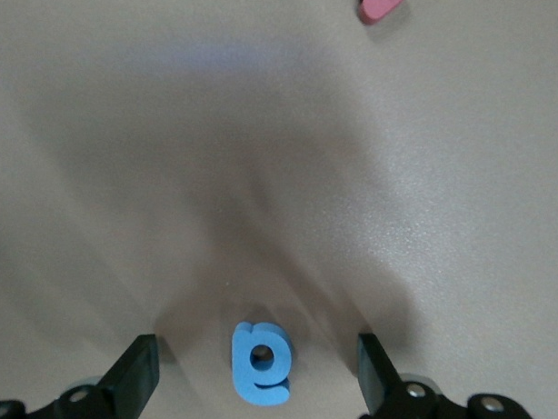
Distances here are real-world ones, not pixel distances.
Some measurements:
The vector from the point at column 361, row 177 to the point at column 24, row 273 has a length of 14.2 centimetres.
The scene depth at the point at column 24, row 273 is 14.5 centimetres.
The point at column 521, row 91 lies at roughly 12.4 centimetres from the camera.
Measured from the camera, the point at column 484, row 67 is 12.4 centimetres away.
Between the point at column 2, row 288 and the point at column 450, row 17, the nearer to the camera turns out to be the point at column 450, row 17.
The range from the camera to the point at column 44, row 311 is 14.7 centimetres.
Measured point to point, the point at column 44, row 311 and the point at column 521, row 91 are 20.5 centimetres apart.
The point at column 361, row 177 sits 13.2 centimetres from the camera.
